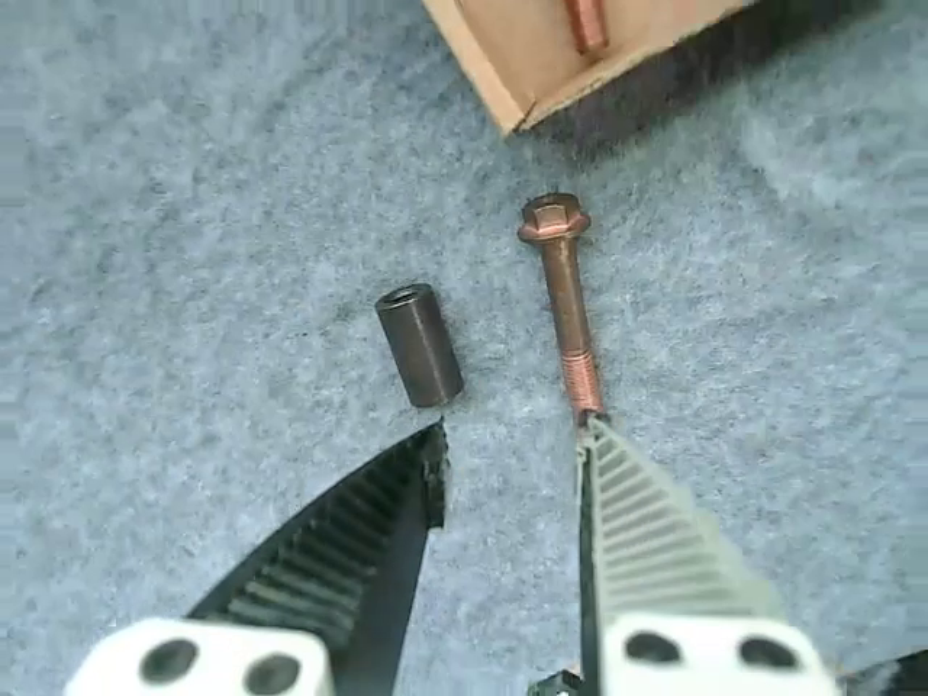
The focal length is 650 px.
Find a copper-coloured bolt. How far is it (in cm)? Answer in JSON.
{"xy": [561, 305], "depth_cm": 18.6}
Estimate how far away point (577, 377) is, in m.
0.193
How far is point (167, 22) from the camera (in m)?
0.176
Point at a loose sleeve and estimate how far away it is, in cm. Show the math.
Pixel: (419, 344)
Opposite edges: (400, 287), (443, 404)
Apparent span = √((443 - 400)² + (404 - 287)²) = 125 px
Actual span ≈ 3.7 cm
Distance = focal length × actual span / apparent span = 650 × 3.7 / 125 = 19.2 cm
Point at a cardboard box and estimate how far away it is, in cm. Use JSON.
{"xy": [500, 80], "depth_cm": 14.1}
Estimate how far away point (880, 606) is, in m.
0.225
